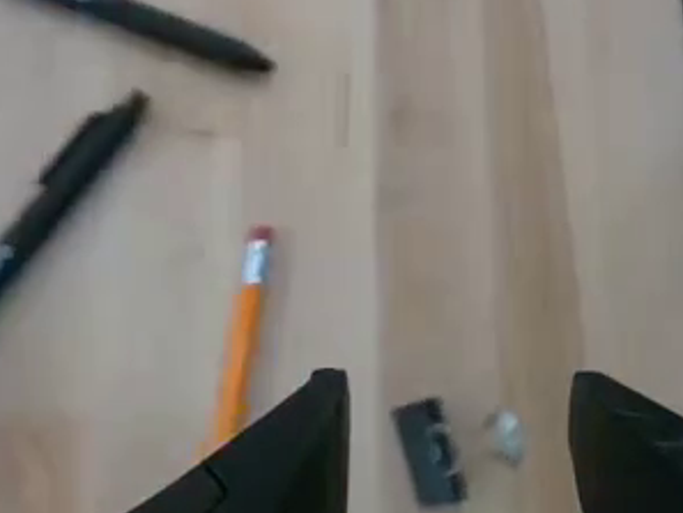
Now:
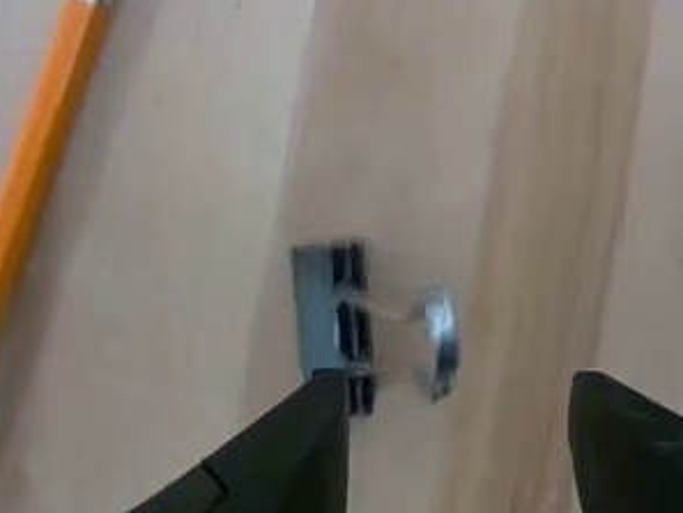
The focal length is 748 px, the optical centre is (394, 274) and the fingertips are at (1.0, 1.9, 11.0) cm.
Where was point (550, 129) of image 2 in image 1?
[529, 309]
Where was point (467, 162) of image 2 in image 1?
[485, 339]
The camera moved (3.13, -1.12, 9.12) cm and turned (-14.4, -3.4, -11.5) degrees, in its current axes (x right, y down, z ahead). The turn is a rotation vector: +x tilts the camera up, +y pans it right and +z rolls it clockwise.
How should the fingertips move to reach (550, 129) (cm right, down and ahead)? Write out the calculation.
In image 1: (529, 309)
Lens distortion: small
Corrected for the turn = (529, 309) rotated by (14.4, 3.4, 11.5) degrees = (587, 151)
Parallax in x = 587 − 550 = 37 px
Pixels from centre = 587 − 394 = 193 px
Depth = (focal length × move right − pixels from centre × move ahead) ÷ parallax = (748 × 3.13 − 193 × 9.12) ÷ 37 = (2341.24 − 1760.16) ÷ 37 = 581.08 ÷ 37 = 15.7 cm
Right of the camera = (x − centre x) × depth ÷ focal length = (550 − 394) × 15.7 ÷ 748 = 3.3 cm
Down from the camera = (y − centre y) × depth ÷ focal length = (129 − 274) × 15.7 ÷ 748 = -3.0 cm
From the fingertips = (right, down, depth) − fingertips = (3.3, -3.0, 15.7) − (1.0, 1.9, 11.0) = (2.3, -4.9, 4.7) cm
If I closed now, would that point be between the fingertips? no
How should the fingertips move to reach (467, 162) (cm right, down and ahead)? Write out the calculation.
In image 1: (485, 339)
Lens distortion: small
Corrected for the turn = (485, 339) rotated by (14.4, 3.4, 11.5) degrees = (535, 173)
Parallax in x = 535 − 467 = 68 px
Pixels from centre = 535 − 394 = 141 px
Depth = (focal length × move right − pixels from centre × move ahead) ÷ parallax = (748 × 3.13 − 141 × 9.12) ÷ 68 = (2341.24 − 1285.92) ÷ 68 = 1055.32 ÷ 68 = 15.5 cm
Right of the camera = (x − centre x) × depth ÷ focal length = (467 − 394) × 15.5 ÷ 748 = 1.5 cm
Down from the camera = (y − centre y) × depth ÷ focal length = (162 − 274) × 15.5 ÷ 748 = -2.3 cm
From the fingertips = (right, down, depth) − fingertips = (1.5, -2.3, 15.5) − (1.0, 1.9, 11.0) = (0.5, -4.2, 4.5) cm
If I closed now, would that point be between the fingertips? no
